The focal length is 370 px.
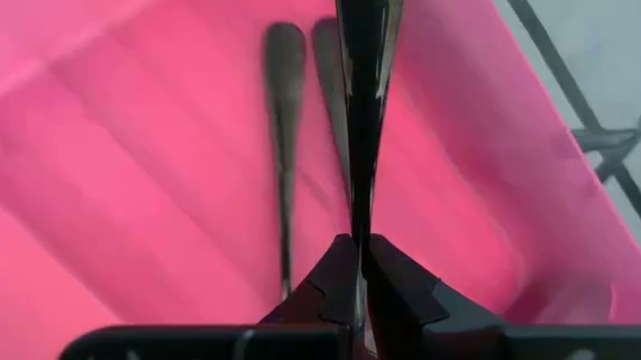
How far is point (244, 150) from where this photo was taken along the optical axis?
0.165 metres

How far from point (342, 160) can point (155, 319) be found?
0.108m

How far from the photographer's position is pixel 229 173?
0.163 m

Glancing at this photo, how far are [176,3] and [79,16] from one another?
38 mm

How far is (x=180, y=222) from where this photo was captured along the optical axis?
15.7 centimetres

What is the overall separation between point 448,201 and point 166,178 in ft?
0.456

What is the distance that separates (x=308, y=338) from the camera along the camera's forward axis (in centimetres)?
3.4

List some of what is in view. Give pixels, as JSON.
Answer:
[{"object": "thin dark fork", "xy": [364, 116]}]

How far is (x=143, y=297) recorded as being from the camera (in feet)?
0.499

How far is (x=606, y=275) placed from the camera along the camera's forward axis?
0.165 metres

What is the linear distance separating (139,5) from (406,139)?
0.135m

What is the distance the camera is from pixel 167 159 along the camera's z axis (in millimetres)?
156

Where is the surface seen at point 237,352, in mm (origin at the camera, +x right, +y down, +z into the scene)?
(-8, 17, 35)

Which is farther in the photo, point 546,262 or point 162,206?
point 546,262

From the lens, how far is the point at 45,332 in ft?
0.468

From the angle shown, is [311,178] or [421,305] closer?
[421,305]

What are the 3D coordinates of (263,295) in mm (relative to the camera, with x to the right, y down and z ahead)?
(-26, 53, 166)
